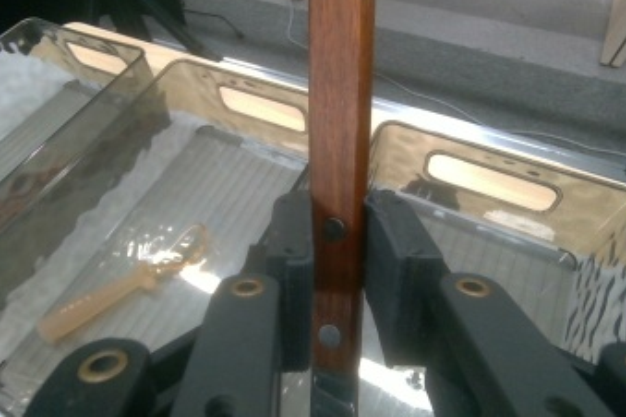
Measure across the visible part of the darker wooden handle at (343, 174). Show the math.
Physical span ≈ 1.2 cm
Endpoints: (311, 174), (366, 175)
Span in the image = √((366 - 311)² + (175 - 174)²) = 55 px
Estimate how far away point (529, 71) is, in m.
1.388
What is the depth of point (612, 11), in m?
1.507
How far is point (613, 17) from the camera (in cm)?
144.7
